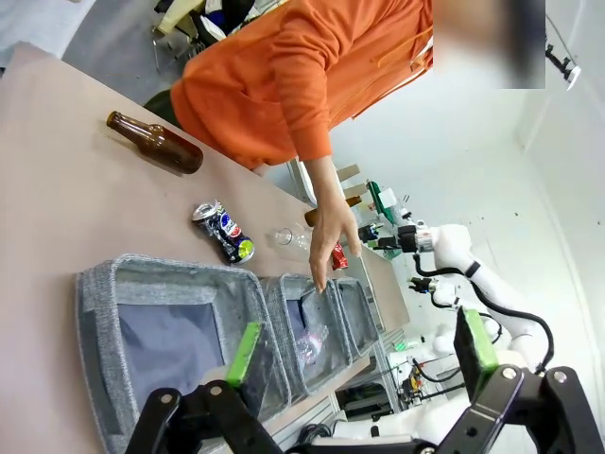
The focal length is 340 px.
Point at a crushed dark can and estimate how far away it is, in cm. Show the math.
Location: (211, 218)
Opposite edges: (200, 205), (248, 259)
Size in pixels = √((248 − 200)² + (259 − 205)²) = 72 px
Real size ≈ 13.2 cm
Depth = focal length × real size ÷ size in pixels = 340 × 13.2 ÷ 72 = 62.3 cm
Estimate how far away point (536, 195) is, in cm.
338.6
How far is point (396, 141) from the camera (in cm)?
351.6
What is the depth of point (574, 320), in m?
2.877
